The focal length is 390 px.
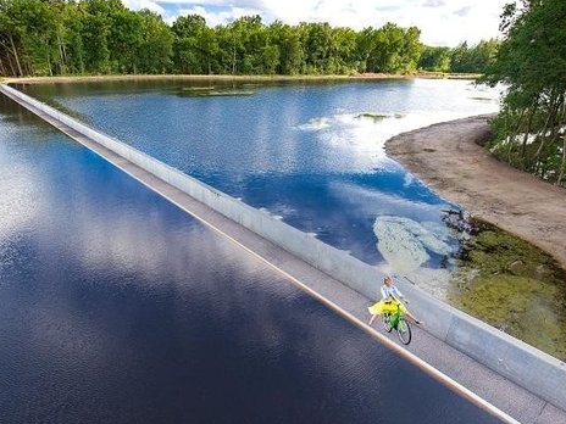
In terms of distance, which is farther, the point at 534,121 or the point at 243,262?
the point at 534,121

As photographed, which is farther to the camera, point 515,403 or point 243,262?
point 243,262

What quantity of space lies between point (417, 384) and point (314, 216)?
561 inches

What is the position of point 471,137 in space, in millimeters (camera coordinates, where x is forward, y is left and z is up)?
(50538, -23171, 9140)

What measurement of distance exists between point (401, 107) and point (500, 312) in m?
70.7

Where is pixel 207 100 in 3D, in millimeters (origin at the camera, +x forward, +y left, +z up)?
(72923, 13867, 20325)

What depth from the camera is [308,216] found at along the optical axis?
78.1ft

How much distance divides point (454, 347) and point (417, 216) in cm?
1377

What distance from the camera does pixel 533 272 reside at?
17742 mm

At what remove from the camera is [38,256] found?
16603 millimetres

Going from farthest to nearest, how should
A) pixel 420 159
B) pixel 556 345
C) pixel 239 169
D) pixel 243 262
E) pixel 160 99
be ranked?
pixel 160 99 > pixel 420 159 > pixel 239 169 > pixel 243 262 > pixel 556 345

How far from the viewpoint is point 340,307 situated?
13.6m

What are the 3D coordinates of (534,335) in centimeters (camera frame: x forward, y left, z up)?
(1298, -816, -405)

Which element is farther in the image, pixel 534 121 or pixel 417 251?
pixel 534 121

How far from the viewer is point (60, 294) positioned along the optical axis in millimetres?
13850

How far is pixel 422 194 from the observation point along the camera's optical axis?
29031 mm

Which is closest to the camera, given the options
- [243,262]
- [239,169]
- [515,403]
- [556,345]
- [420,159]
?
[515,403]

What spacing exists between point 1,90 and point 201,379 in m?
89.6

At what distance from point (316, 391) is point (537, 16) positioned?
31.8 meters

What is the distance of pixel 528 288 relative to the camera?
16256mm

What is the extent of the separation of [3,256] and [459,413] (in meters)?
18.2

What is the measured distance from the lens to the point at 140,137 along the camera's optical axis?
43.4m

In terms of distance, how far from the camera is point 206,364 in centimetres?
1074
